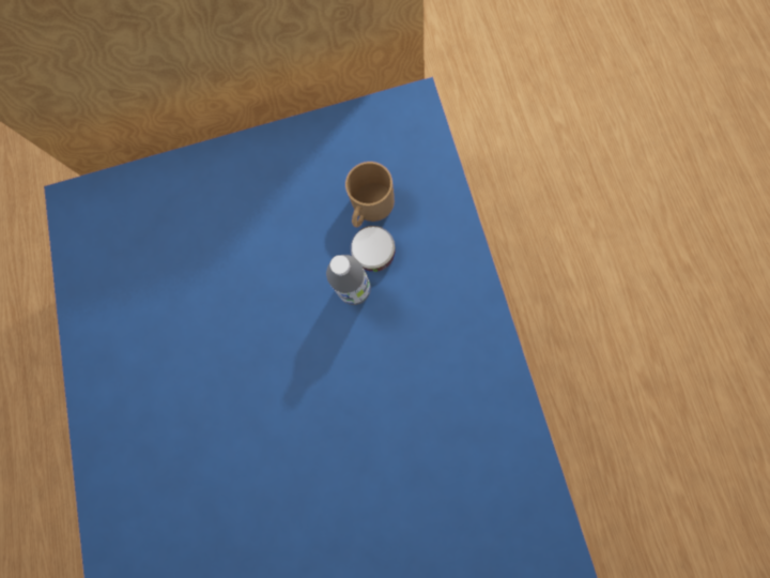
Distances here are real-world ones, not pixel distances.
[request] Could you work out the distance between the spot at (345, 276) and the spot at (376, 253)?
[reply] around 14.1cm
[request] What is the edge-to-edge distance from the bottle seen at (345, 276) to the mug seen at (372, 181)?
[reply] around 8.0cm
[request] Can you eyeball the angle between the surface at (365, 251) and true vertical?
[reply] around 90°
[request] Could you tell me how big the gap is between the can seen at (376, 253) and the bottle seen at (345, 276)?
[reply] around 0.9cm
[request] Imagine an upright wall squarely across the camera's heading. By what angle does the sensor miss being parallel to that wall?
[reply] around 76°
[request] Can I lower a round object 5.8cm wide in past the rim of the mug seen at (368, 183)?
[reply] yes
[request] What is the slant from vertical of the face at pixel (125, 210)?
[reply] around 90°
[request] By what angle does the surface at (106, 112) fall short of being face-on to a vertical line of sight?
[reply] around 90°
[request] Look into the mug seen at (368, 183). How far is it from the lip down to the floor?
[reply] around 8.4cm
